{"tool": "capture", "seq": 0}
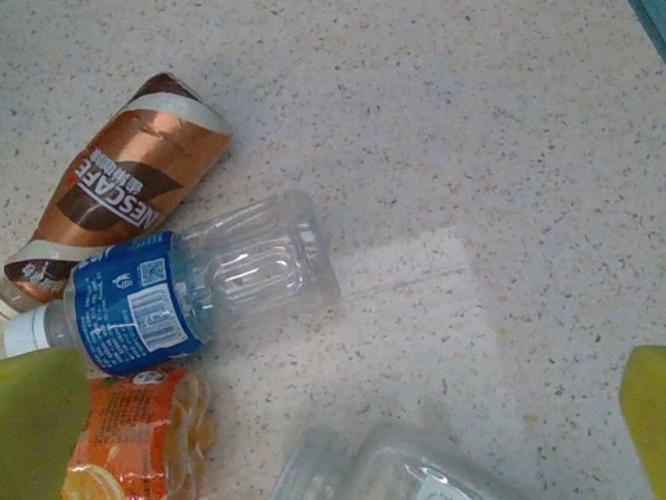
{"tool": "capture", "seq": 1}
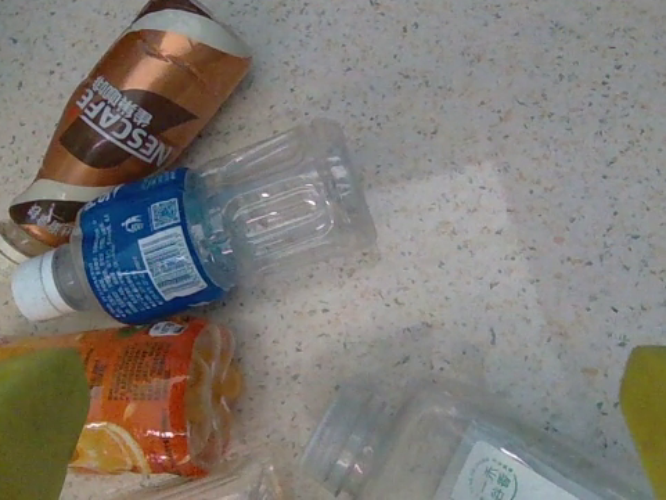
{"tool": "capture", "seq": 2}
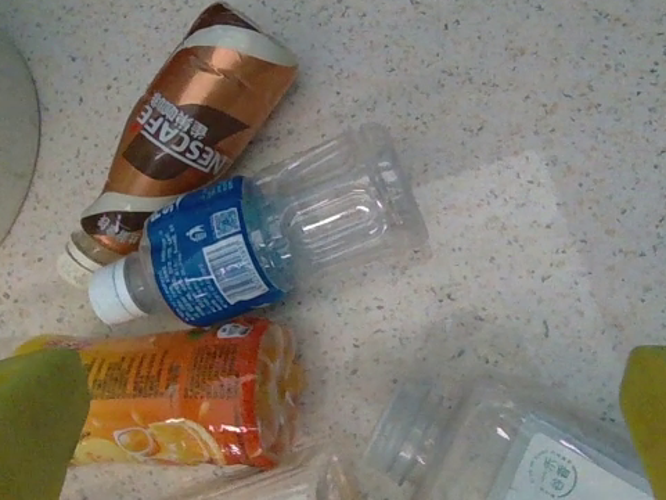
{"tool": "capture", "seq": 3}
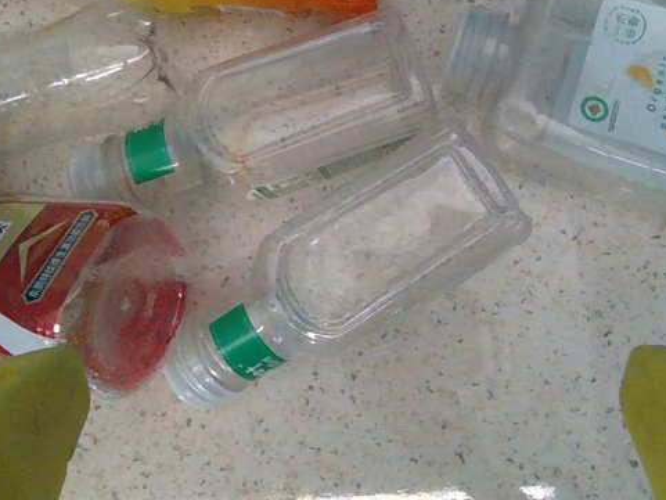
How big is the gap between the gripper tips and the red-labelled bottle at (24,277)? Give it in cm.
14.4

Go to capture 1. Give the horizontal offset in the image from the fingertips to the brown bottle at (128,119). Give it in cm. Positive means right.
-10.1

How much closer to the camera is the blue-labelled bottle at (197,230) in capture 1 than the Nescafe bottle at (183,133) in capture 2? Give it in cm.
4.0

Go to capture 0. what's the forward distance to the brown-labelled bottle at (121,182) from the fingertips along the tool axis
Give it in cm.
17.8

